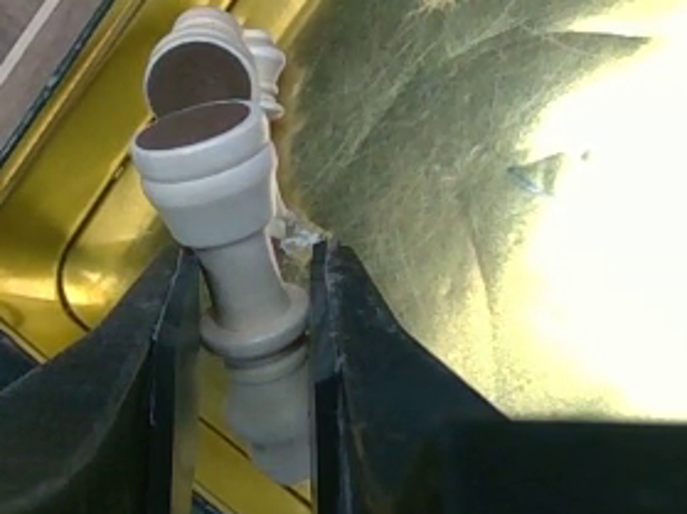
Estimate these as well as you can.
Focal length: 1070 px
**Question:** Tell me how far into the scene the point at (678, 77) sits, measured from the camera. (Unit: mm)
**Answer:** 230

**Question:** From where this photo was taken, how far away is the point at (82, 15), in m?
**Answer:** 0.239

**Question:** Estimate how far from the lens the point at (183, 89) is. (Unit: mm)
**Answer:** 141

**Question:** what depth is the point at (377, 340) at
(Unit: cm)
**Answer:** 10.6

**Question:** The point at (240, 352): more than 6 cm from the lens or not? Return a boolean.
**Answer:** True

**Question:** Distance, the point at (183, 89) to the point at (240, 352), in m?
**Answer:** 0.036

